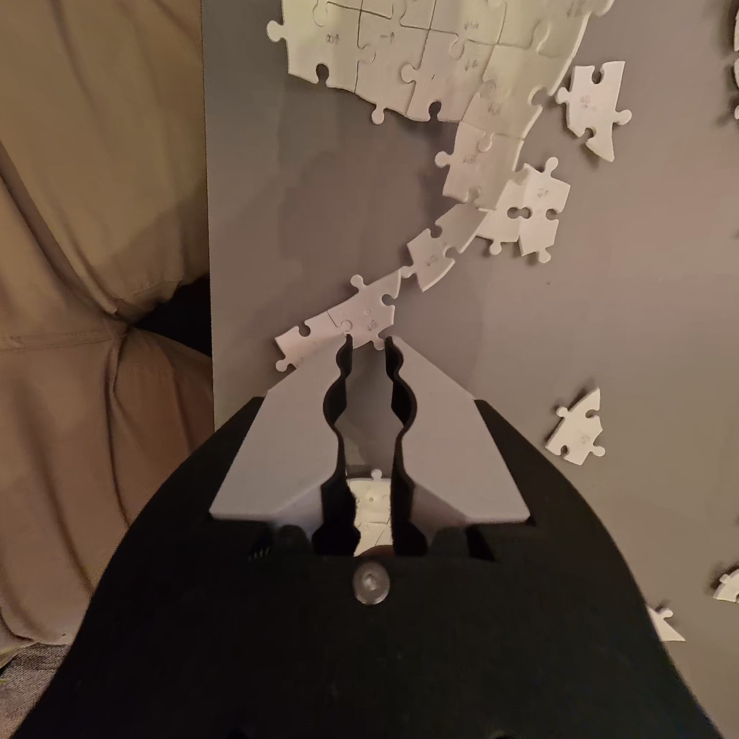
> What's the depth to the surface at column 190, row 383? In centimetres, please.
About 23.8 cm.
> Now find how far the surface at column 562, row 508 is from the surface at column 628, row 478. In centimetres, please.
About 15.9 cm.
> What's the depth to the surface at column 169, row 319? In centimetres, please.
About 28.5 cm.
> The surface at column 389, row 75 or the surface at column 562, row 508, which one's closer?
The surface at column 562, row 508.
